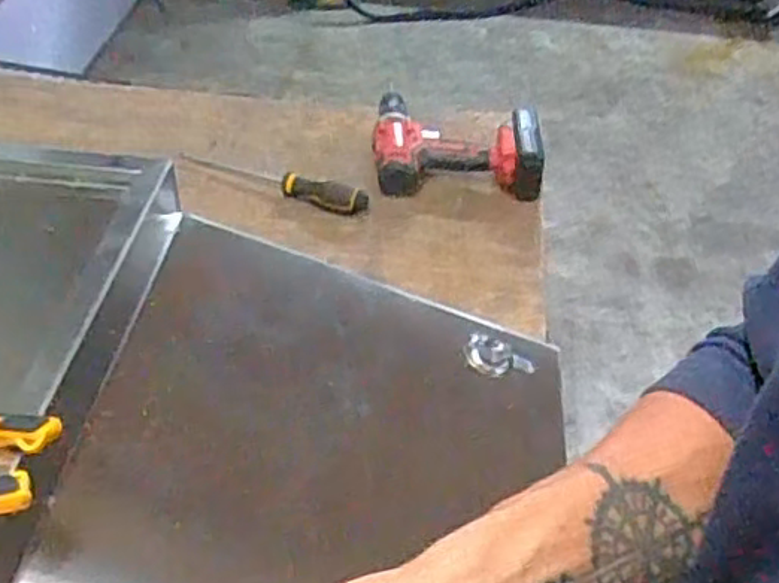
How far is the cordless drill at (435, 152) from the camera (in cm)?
105.6
